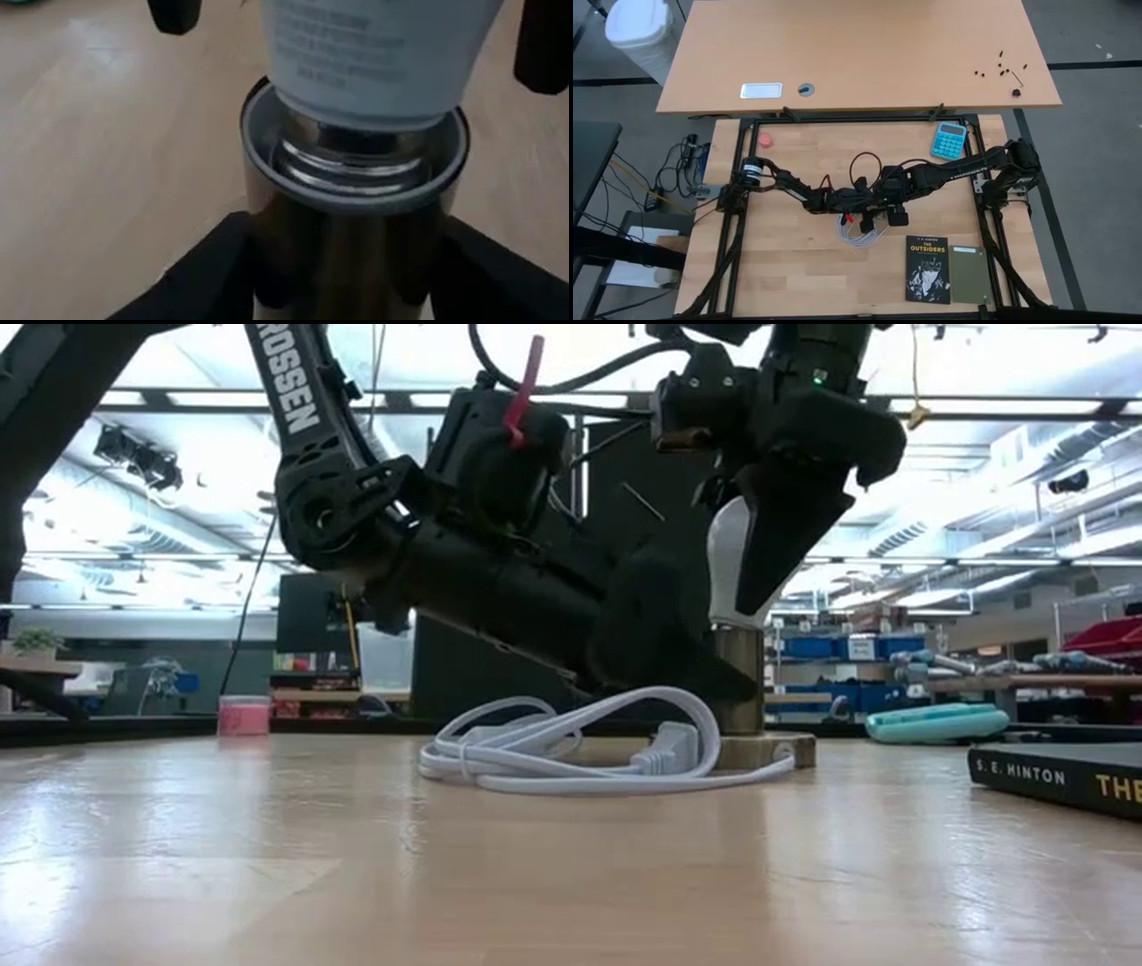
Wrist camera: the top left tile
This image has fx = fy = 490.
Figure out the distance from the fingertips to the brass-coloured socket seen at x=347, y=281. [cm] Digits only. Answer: 2.1
